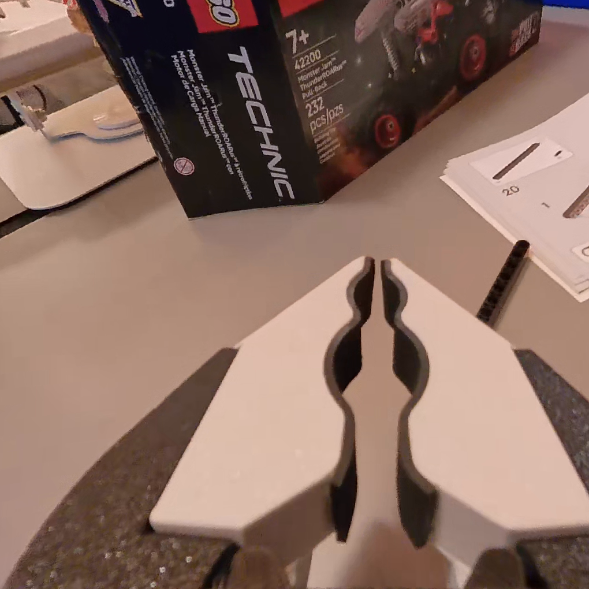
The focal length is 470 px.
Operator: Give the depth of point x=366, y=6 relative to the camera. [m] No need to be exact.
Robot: ~0.25 meters
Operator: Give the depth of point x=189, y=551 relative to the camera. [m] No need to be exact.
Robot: ~0.06 meters
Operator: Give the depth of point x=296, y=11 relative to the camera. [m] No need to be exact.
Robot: ~0.23 meters
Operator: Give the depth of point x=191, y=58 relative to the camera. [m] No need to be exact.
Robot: ~0.25 meters
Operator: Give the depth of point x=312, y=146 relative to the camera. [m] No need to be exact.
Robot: ~0.27 meters
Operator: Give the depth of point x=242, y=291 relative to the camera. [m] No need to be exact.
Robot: ~0.26 meters
